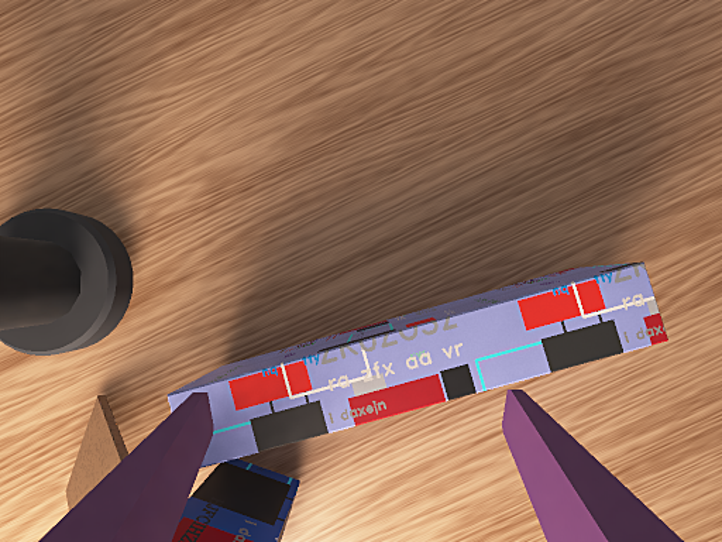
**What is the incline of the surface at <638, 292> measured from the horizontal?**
0°

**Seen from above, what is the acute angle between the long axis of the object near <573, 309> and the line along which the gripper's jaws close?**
15°

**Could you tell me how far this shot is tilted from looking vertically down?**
3°

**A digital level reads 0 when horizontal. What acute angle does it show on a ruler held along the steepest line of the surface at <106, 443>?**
45°

